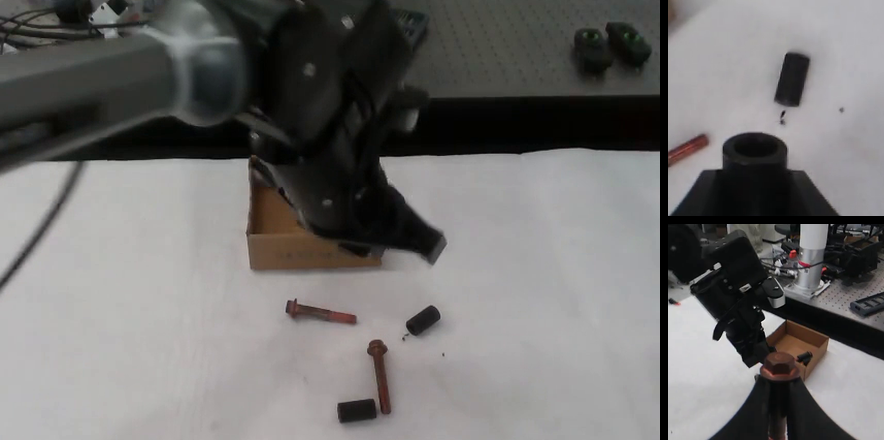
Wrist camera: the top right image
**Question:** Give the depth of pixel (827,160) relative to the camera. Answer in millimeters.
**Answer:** That's 320 millimeters.

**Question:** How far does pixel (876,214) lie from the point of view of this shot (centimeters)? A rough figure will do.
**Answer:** 32 centimeters, roughly.

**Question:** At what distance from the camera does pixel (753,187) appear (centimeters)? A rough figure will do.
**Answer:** About 10 centimeters.

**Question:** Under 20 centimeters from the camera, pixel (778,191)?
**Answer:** yes

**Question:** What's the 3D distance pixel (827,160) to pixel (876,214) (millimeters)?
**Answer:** Looks like 53 millimeters.

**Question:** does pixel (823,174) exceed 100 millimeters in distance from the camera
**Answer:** yes

